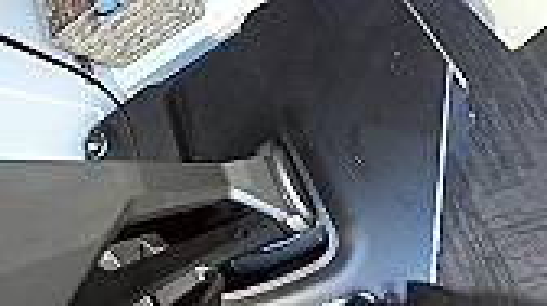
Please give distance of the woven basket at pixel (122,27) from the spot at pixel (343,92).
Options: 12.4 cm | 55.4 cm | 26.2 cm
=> 55.4 cm
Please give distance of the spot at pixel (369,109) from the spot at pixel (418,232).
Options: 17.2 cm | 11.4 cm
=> 17.2 cm
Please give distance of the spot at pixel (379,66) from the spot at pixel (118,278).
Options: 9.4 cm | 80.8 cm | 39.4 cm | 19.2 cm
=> 39.4 cm
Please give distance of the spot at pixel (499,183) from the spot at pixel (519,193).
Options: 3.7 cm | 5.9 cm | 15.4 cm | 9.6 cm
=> 3.7 cm
